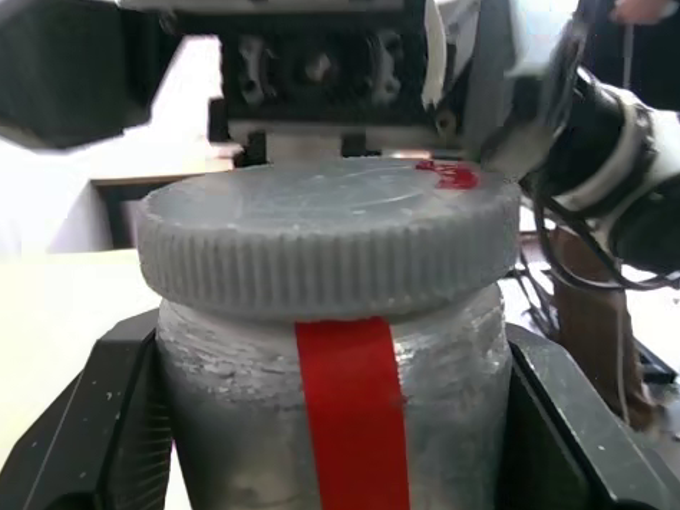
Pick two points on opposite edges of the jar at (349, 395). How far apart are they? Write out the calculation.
True size ≈ 4.3 cm
Opposite edges: (168, 395), (507, 395)
Apparent size = 507 - 168 = 339 px
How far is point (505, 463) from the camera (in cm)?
7.5
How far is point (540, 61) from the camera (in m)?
0.074
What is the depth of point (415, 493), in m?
0.065
